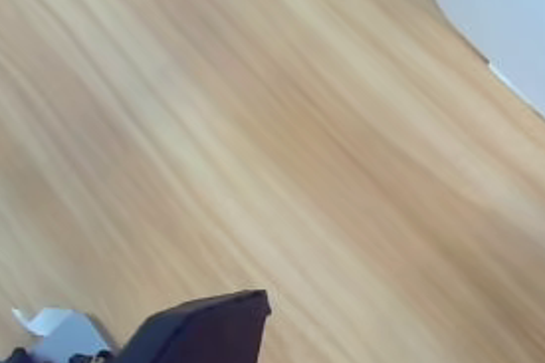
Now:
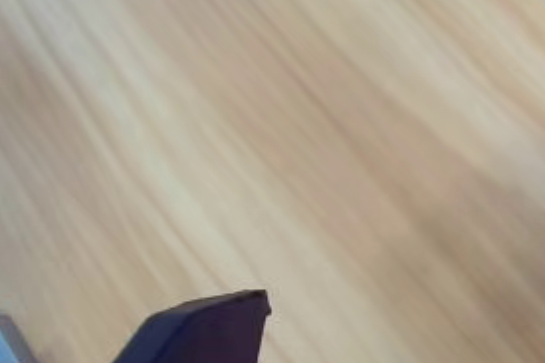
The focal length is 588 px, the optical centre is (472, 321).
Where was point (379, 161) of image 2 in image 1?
[395, 193]
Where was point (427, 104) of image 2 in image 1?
[428, 154]
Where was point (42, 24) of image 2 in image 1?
[127, 99]
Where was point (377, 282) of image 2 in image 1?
[395, 276]
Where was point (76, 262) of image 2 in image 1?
[155, 273]
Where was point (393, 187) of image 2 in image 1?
[405, 211]
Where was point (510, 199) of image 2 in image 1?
[488, 216]
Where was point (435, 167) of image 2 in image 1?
[435, 196]
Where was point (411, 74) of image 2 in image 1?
[416, 135]
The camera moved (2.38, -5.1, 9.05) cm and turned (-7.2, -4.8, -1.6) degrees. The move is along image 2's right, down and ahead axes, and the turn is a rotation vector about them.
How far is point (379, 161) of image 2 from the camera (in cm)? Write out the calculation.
In image 1: (395, 193)
Lens distortion: small
With the camera's turn undone = (395, 193) rotated by (7.2, 4.8, 1.6) degrees = (448, 113)
Disparity in x = 448 - 379 = 69 px
Pixels from centre = 448 - 472 = -24 px
Depth = (focal length * move right - pixels from centre * move ahead) / disparity = (588 * 2.38 - (-24) * 9.05) / 69 = (1399.44 - (-217.2)) / 69 = 1616.64 / 69 = 23.4 cm
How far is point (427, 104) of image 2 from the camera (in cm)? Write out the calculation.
In image 1: (428, 154)
Lens distortion: small
With the camera's turn undone = (428, 154) rotated by (7.2, 4.8, 1.6) degrees = (482, 71)
Disparity in x = 482 - 427 = 55 px
Pixels from centre = 482 - 472 = 10 px
Depth = (focal length * move right - pixels from centre * move ahead) / disparity = (588 * 2.38 - 10 * 9.05) / 55 = (1399.44 - 90.5) / 55 = 1308.94 / 55 = 23.8 cm
